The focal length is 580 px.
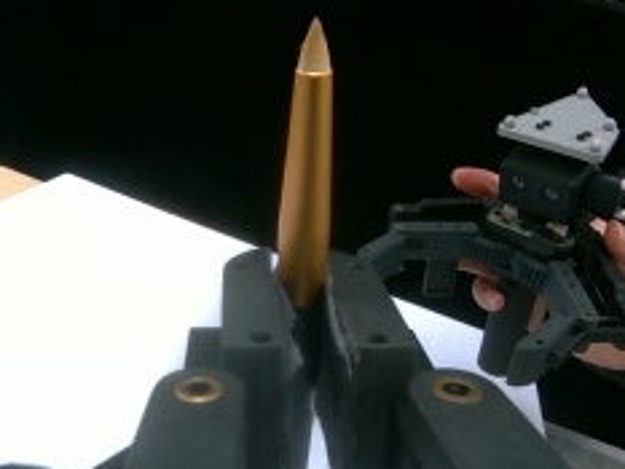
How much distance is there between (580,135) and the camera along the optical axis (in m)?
0.32

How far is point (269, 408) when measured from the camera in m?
0.08

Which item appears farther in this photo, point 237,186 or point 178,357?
point 237,186

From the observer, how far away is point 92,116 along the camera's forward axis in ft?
4.24

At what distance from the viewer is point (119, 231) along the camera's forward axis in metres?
0.53

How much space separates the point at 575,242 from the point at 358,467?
0.940ft

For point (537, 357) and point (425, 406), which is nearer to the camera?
point (425, 406)

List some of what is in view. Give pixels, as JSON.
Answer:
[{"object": "pen", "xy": [307, 170]}]

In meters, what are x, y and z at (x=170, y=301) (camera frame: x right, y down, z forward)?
(-0.114, 0.053, 0.452)

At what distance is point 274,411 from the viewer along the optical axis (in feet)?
0.26

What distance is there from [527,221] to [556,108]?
0.06 meters

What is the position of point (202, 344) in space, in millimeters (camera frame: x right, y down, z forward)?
(-17, 16, 85)

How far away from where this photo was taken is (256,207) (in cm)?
127.4

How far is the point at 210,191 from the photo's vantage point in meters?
1.29

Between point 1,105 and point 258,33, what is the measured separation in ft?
2.19

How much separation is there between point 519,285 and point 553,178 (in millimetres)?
68

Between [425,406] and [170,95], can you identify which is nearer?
[425,406]

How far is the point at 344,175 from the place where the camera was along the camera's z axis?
121.1 centimetres
